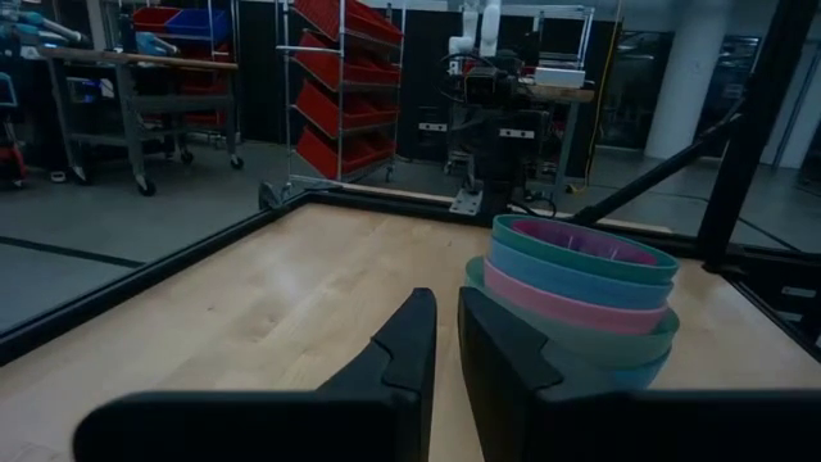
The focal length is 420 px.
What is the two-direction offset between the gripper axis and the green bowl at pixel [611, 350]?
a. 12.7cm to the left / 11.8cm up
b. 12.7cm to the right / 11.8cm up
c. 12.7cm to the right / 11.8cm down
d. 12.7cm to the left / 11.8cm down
c.
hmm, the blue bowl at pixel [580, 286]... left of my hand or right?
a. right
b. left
a.
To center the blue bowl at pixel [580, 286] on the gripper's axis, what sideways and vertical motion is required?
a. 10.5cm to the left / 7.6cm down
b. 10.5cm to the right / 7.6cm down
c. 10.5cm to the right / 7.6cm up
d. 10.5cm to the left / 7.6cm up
b.
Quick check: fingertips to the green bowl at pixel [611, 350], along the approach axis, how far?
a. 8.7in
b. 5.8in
b.
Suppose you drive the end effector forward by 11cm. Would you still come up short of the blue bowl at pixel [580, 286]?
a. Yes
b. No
a.
